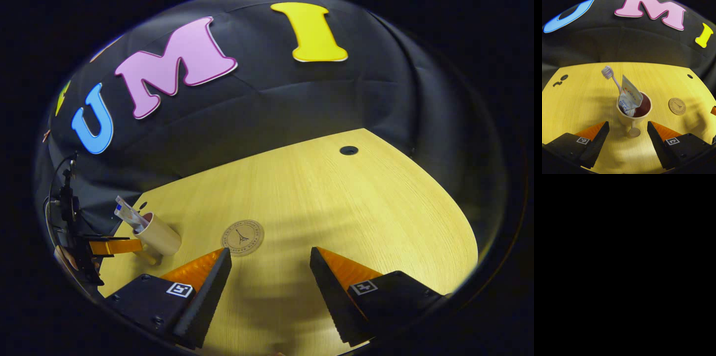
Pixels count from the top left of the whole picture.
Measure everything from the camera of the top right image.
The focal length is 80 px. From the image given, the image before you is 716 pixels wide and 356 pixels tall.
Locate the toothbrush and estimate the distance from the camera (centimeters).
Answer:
(610, 71), 11.0 centimeters

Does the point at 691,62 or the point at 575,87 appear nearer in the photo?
the point at 575,87

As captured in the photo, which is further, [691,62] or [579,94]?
[691,62]

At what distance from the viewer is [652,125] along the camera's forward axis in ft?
0.396

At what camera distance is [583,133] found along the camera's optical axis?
0.080 m

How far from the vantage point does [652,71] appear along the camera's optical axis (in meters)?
0.422

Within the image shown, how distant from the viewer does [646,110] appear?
0.168 m

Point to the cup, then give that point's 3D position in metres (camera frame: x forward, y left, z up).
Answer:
(634,119), at (0.138, -0.010, -0.073)

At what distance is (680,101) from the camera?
0.923 ft

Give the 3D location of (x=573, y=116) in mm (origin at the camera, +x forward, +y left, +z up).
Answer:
(193, 188, -110)

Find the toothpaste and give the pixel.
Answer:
(629, 96)

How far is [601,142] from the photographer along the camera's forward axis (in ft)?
0.261

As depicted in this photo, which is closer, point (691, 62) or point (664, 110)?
point (664, 110)

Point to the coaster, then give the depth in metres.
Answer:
[676, 106], 0.263 metres

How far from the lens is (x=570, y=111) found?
20.1 centimetres

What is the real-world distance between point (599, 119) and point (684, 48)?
2.038 ft

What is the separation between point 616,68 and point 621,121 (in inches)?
12.70

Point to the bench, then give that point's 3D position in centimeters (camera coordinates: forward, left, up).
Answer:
(576, 101), at (23.6, 19.6, -6.0)

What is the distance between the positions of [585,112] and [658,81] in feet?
1.157

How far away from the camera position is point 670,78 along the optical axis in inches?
15.66

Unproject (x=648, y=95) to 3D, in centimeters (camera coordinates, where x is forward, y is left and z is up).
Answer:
(29.5, -7.8, -3.7)

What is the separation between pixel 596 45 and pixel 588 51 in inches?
2.28
